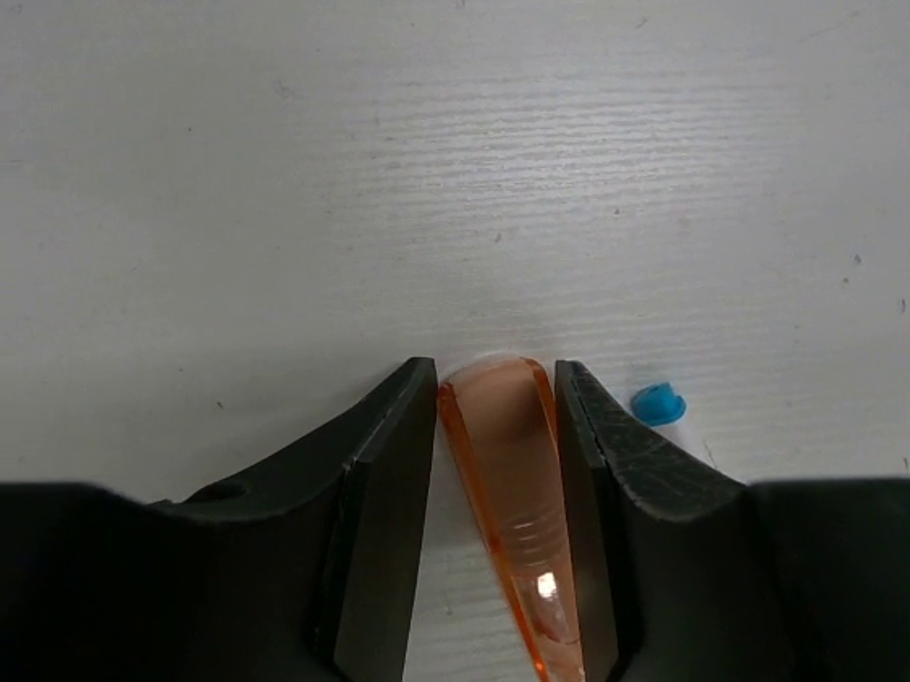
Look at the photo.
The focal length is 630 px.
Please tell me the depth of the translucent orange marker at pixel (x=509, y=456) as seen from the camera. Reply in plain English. Looks like 15.4 centimetres.
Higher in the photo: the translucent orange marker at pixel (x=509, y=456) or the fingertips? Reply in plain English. In the photo, the fingertips appear higher than the translucent orange marker at pixel (x=509, y=456).
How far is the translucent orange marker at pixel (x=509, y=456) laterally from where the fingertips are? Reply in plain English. 0.4 centimetres to the right, roughly.
